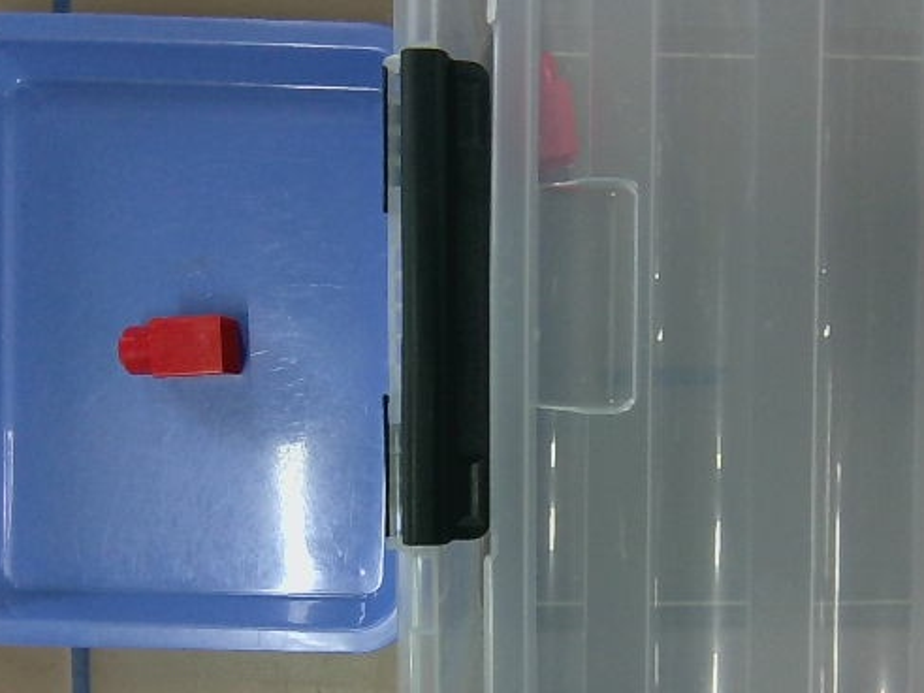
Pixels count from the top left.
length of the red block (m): 0.06
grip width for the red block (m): 0.03
